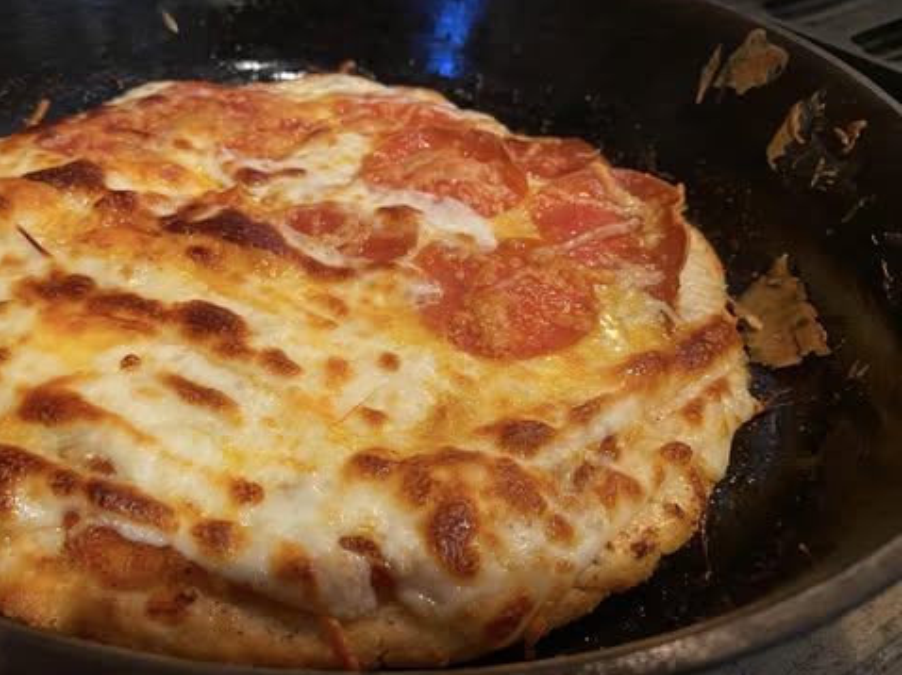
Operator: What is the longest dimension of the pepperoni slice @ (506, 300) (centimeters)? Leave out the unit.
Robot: 4.8
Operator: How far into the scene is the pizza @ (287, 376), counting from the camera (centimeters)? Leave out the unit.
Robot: 34.9
